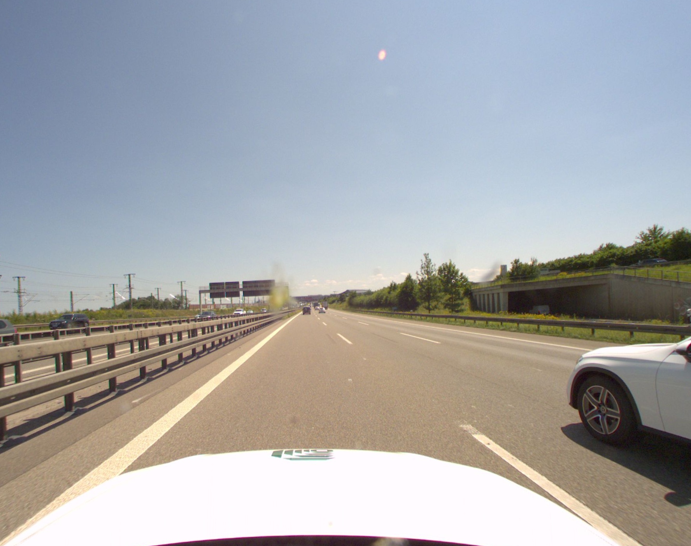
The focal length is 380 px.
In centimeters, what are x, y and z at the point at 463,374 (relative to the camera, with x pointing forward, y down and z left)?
(857, 224, -255)

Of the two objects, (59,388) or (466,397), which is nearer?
(59,388)

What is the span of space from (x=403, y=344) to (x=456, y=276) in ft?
131

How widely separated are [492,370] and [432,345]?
610 cm

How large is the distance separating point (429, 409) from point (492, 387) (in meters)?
2.16

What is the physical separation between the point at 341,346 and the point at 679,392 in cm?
1205

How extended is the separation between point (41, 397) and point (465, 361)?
962 cm

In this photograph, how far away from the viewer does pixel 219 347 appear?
14717 mm

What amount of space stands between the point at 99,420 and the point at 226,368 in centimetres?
463

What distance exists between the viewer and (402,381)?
25.5 feet

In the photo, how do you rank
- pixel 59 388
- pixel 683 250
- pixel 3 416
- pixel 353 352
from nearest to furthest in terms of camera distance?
pixel 3 416, pixel 59 388, pixel 353 352, pixel 683 250

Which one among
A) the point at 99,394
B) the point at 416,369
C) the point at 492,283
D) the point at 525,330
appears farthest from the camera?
the point at 492,283

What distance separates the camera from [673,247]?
66.1m

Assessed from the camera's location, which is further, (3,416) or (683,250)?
(683,250)

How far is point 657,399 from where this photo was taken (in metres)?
3.84

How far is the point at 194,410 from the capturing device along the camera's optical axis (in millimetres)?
5358

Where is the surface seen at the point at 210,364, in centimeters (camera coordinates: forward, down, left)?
(1007, 253, 381)

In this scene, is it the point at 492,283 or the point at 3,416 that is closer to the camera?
the point at 3,416

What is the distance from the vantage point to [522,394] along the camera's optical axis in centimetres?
668

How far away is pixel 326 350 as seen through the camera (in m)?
13.8

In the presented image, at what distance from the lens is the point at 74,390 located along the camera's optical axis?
4.61 meters

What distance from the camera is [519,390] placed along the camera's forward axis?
7.01 metres

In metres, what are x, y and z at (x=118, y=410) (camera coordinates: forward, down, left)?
(5.27, 2.09, 3.50)
